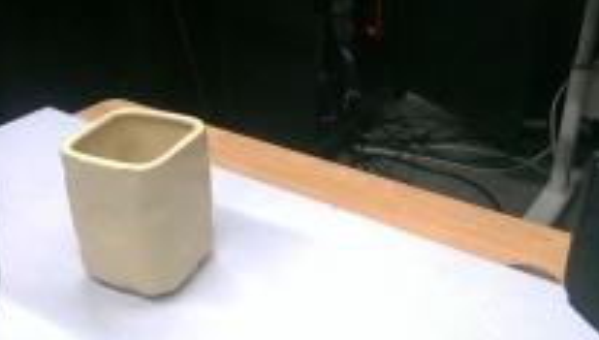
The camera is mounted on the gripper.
distance from camera to point (x=138, y=39), in m?
It's about 1.48 m away.
Please give distance of point (x=391, y=4) from point (x=551, y=65). In m, please.
I'd say 0.61 m.
What's the range from the camera to point (x=551, y=65), in m?
About 1.86 m from the camera.
